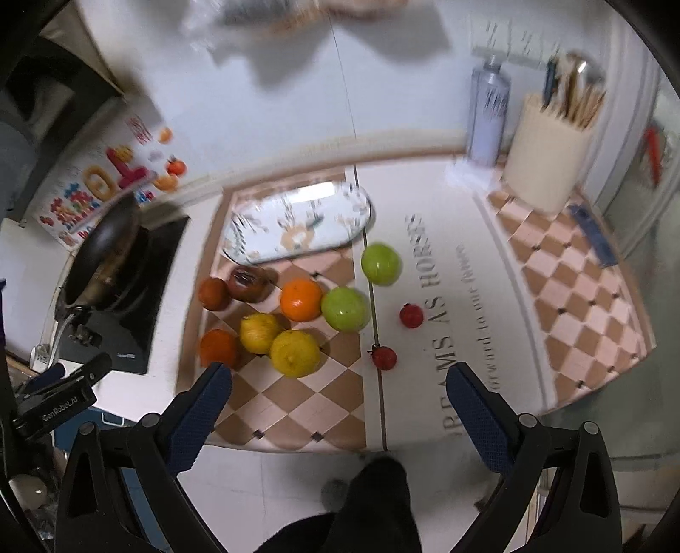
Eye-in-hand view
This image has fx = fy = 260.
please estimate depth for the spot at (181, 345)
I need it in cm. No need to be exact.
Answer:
40 cm
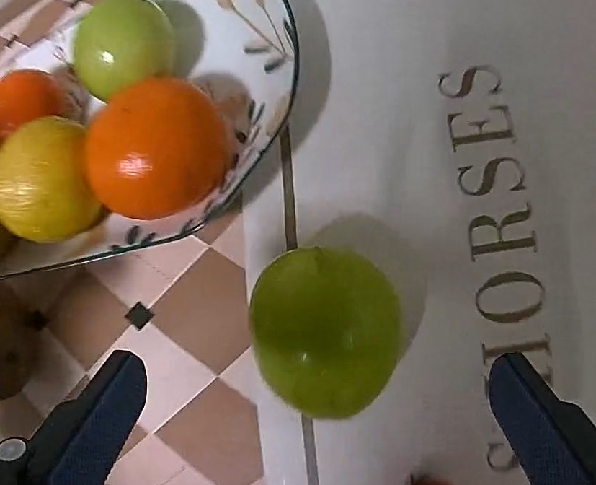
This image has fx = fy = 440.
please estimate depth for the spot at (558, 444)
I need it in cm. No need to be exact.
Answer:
7 cm
